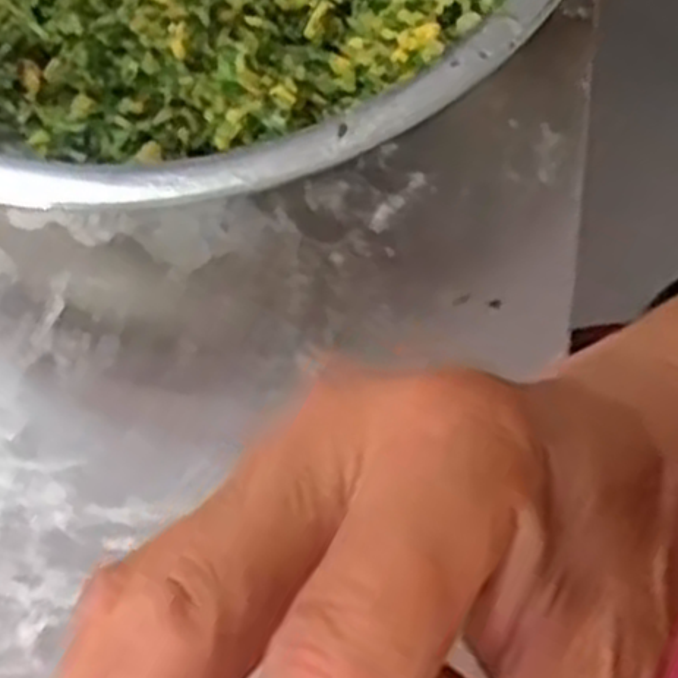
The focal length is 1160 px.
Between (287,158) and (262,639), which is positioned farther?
(287,158)

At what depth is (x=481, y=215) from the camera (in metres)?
0.392

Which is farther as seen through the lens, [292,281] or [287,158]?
[292,281]

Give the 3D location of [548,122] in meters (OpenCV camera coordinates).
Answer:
(0.074, -0.077, 0.404)

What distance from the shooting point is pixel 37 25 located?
1.302 ft

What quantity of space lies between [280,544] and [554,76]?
0.924ft

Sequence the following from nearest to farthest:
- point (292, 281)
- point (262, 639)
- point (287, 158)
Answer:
1. point (262, 639)
2. point (287, 158)
3. point (292, 281)

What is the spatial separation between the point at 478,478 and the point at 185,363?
0.721 feet

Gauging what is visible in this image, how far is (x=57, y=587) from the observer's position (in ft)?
1.163

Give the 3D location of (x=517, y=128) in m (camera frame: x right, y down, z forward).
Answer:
(0.063, -0.075, 0.406)

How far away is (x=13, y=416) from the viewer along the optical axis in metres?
0.373

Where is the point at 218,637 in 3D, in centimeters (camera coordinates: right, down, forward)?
(-1.6, 4.0, 16.3)

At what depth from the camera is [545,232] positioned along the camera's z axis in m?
0.388

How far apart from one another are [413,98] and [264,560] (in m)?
0.172

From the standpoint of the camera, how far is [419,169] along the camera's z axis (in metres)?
0.396

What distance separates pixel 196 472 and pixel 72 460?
1.57 inches

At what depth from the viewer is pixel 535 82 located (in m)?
0.411

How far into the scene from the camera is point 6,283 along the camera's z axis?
39.0 centimetres

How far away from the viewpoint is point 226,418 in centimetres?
37.0

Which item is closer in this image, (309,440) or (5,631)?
(309,440)

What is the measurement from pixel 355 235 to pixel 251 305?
1.67 inches

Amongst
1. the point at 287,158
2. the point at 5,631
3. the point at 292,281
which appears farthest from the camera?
the point at 292,281

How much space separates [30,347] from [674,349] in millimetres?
222
